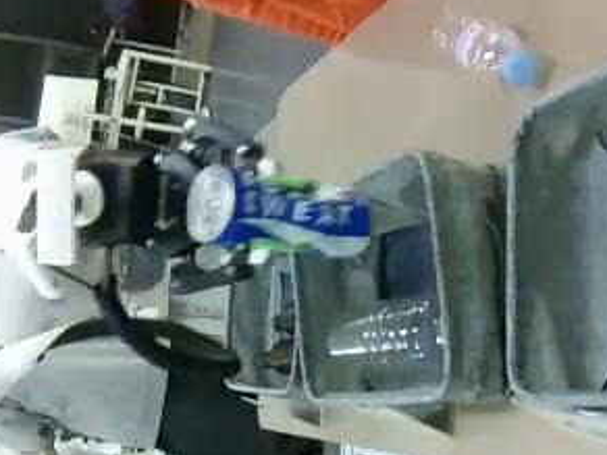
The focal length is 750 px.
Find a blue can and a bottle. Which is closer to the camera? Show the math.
Blue can: at (235, 206), depth ~ 50.5 cm
Bottle: at (485, 46), depth ~ 66.8 cm
Comparison: 50.5 < 66.8
Closer: blue can
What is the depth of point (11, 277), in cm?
55.5
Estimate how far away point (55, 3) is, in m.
5.552
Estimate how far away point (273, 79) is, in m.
4.082
